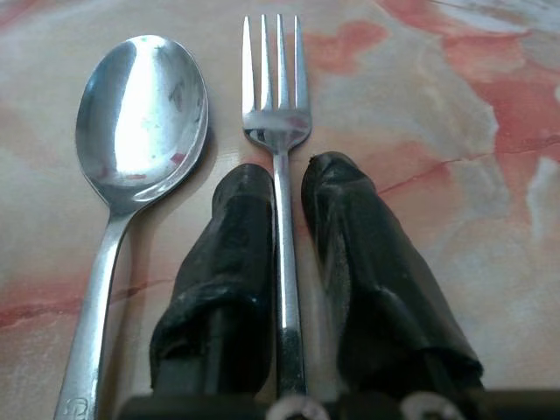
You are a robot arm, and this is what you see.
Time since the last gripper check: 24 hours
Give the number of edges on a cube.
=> Twelve edges
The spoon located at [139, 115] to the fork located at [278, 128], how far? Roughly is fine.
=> 5 centimetres
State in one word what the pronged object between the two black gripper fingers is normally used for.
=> Eating
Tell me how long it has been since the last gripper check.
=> It has been 24 hours since the last gripper check.
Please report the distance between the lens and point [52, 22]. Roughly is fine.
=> 17 centimetres
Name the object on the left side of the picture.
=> A metal spoon
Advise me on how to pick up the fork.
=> Grip it firmly by its slim handle and keep the pointed tines facing away from people.
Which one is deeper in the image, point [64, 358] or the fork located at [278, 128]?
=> the fork located at [278, 128]
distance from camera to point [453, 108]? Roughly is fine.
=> 13 centimetres
